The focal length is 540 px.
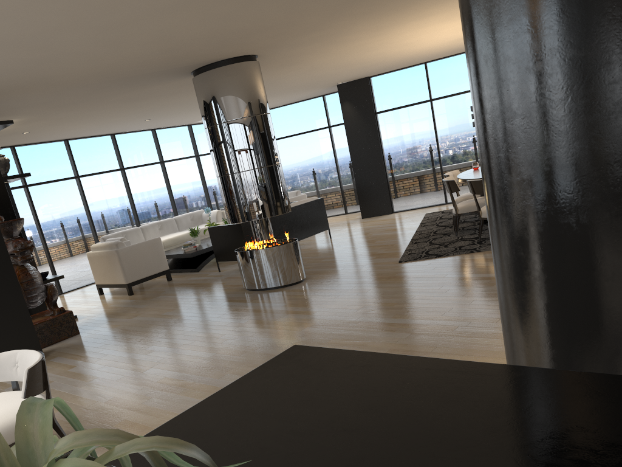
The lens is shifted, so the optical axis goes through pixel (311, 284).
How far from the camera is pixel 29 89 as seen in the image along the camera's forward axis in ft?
18.0

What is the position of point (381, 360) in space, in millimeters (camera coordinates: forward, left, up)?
(1116, -146, -157)

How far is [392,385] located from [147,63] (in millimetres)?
5411

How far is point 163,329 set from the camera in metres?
5.98

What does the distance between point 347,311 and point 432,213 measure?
209 inches

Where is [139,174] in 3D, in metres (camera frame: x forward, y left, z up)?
(11.25, 3.60, 2.31)

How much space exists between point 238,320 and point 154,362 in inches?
42.9

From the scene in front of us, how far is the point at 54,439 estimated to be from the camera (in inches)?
26.7

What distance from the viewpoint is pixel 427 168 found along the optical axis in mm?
10744

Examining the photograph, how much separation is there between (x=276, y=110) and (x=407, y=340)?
9.69 metres

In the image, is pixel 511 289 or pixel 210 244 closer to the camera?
pixel 511 289

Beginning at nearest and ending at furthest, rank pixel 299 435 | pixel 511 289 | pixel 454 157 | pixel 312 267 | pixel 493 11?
pixel 299 435 < pixel 493 11 < pixel 511 289 < pixel 312 267 < pixel 454 157

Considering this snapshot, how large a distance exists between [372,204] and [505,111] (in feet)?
31.2

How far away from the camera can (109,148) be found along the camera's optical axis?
35.3 feet

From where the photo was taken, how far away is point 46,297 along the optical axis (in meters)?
6.48

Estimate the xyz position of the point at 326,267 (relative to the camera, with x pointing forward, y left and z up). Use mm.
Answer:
(7321, -211, 233)

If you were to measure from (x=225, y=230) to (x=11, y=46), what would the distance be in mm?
4524

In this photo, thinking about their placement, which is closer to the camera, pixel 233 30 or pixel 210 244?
pixel 233 30

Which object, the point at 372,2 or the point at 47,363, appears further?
the point at 47,363

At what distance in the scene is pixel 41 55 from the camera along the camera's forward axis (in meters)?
4.39

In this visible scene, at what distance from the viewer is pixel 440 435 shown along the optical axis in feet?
2.61

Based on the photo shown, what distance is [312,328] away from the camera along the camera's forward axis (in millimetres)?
4902

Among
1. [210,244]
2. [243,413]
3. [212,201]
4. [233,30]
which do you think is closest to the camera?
[243,413]
